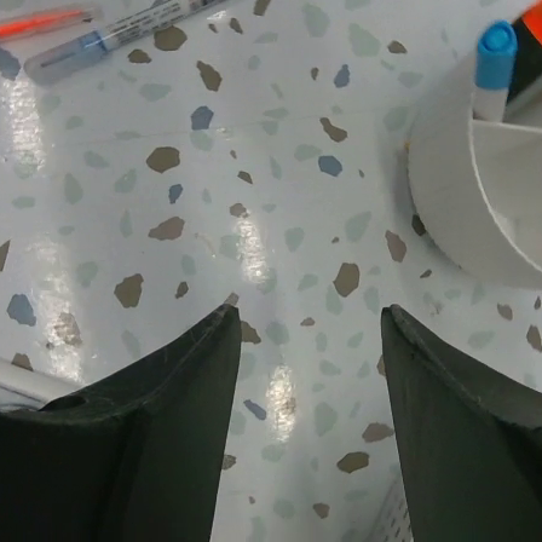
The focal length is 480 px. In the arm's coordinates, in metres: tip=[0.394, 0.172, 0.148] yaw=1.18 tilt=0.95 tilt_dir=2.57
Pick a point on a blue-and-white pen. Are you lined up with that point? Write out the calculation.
Blue-and-white pen: pixel (495, 52)
Where the gripper would land if it went straight down: (255, 299)
Gap right in the image ~ 0.059 m
Gap up in the image ~ 0.085 m
Image right, in the arm's axes = (cos(yaw), sin(yaw)) = (cos(1.18), sin(1.18)) = (0.381, 0.925)
Image up, in the arm's axes = (-sin(yaw), cos(yaw)) = (-0.925, 0.381)
Move = gap right * image right + gap up * image up = 0.059 * (0.381, 0.925) + 0.085 * (-0.925, 0.381) = (-0.056, 0.087) m
New position = tip + move = (0.394, 0.172) + (-0.056, 0.087) = (0.338, 0.259) m
Distance to move = sqrt((-0.056)**2 + 0.087**2) = 0.103 m
Lined up (within 0.02 m)? 0.103 >= 0.02, so no
